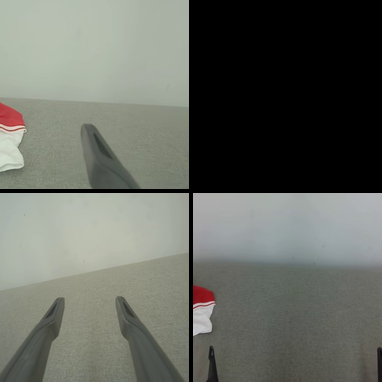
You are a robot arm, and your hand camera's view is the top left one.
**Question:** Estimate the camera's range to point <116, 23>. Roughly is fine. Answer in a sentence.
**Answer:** Looking through the camera, point <116, 23> is about 63 centimetres away.

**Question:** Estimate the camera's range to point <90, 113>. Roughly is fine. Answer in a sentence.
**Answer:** Looking through the camera, point <90, 113> is about 43 centimetres away.

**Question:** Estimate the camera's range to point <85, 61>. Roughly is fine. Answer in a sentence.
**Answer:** Looking through the camera, point <85, 61> is about 65 centimetres away.

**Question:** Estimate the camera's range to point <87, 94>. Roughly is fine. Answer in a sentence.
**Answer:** Looking through the camera, point <87, 94> is about 68 centimetres away.

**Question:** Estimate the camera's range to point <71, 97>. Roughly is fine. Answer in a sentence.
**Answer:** Looking through the camera, point <71, 97> is about 68 centimetres away.

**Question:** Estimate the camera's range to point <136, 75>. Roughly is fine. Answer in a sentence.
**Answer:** Looking through the camera, point <136, 75> is about 68 centimetres away.

